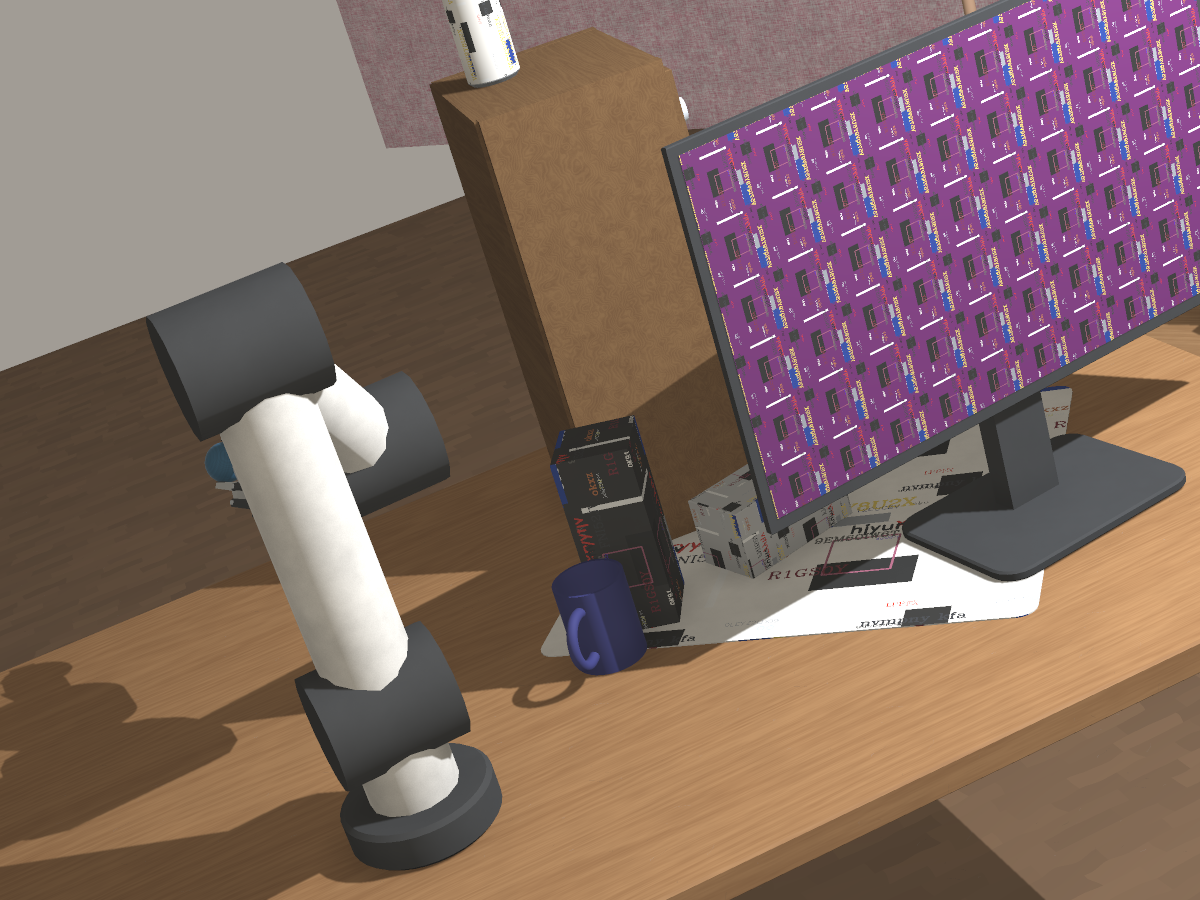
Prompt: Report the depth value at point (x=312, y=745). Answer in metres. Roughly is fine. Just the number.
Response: 1.7

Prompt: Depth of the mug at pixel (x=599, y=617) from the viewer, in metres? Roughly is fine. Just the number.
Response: 1.6

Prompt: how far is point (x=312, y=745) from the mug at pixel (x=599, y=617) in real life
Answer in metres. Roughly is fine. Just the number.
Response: 0.3

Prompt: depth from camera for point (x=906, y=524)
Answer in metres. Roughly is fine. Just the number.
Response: 1.7

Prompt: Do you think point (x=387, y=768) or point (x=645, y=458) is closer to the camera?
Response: point (x=387, y=768)

